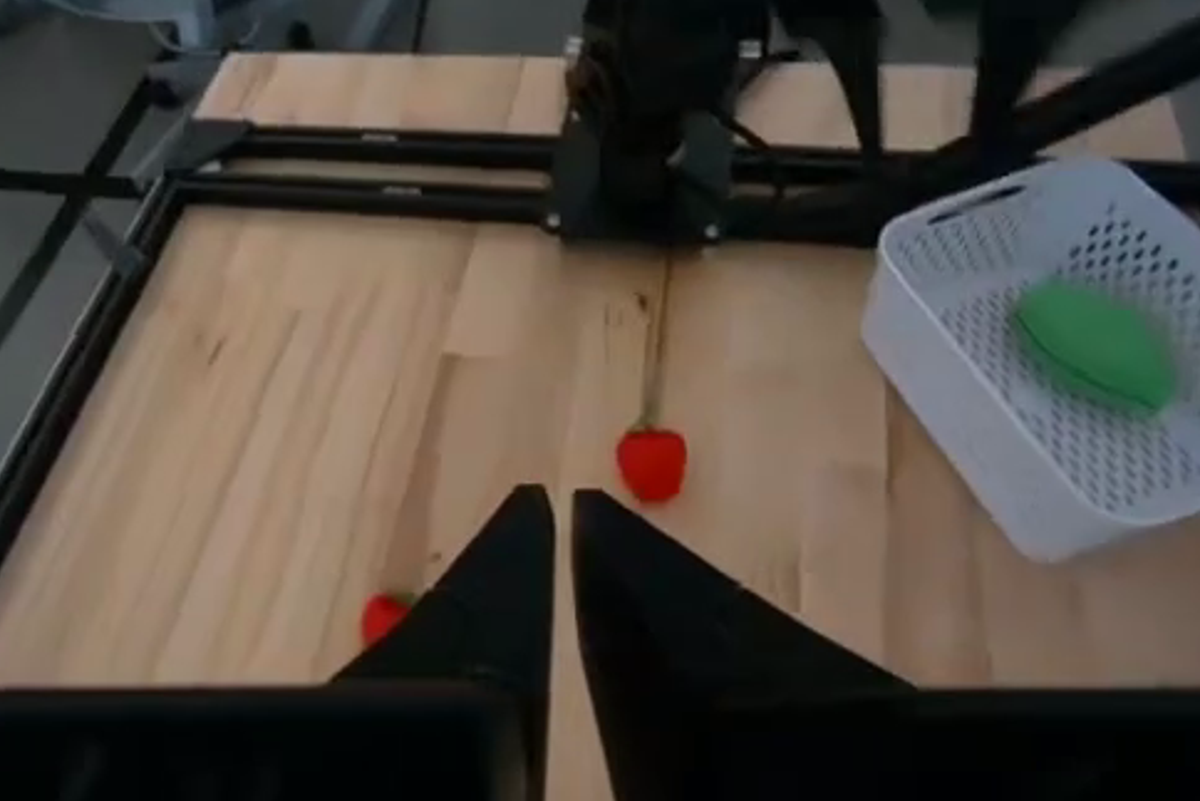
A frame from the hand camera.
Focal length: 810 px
need width of the red strawberry near (655,455)

3.8 centimetres.

For my lab report, what is the width of the green toy?

5.6 centimetres.

In this picture, how far from the camera is the green toy?

44.2 centimetres.

What is the Euclidean distance between the red strawberry near (655,455) and the green toy near (1089,336)?

24.9 centimetres.

What's the distance from my viewpoint to the red strawberry near (655,455)?

45.7 centimetres.

